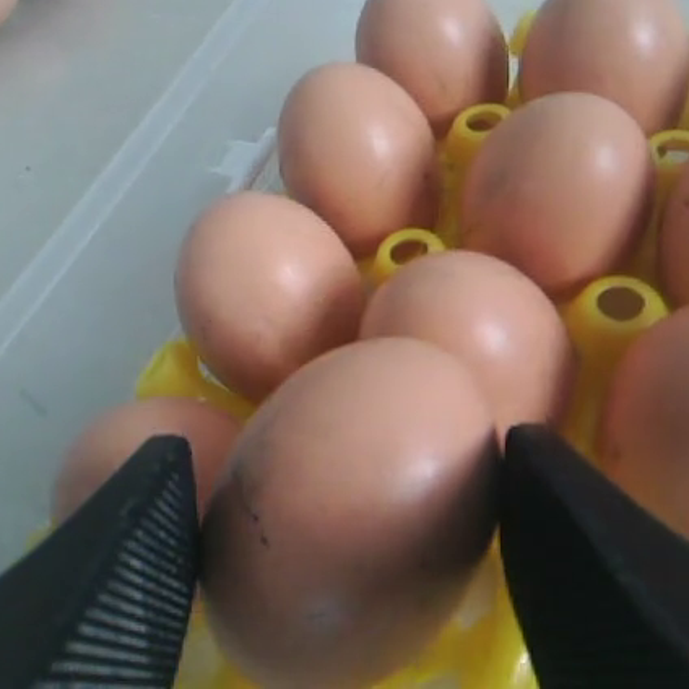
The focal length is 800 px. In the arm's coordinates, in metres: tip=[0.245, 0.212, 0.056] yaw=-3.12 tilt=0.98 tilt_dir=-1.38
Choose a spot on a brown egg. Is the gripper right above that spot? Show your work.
Brown egg: pixel (338, 561)
Where the gripper would land: (345, 492)
Offset right in the image ≈ 0.002 m
Offset up in the image ≈ -0.014 m
Image right, in the arm's axes = (cos(yaw), sin(yaw)) = (cos(-3.12), sin(-3.12)) = (-1.000, -0.022)
Image up, in the arm's axes = (-sin(yaw), cos(yaw)) = (0.022, -1.000)
Move = offset right × image right + offset up × image up = 0.002 × (-1.000, -0.022) + (-0.014) × (0.022, -1.000) = (-0.002, 0.014) m
New position = tip + move = (0.245, 0.212) + (-0.002, 0.014) = (0.243, 0.226) m
Distance to move = √((-0.002)² + 0.014²) = 0.014 m
Lined up (within 0.02 m)? 0.014 < 0.02, so yes
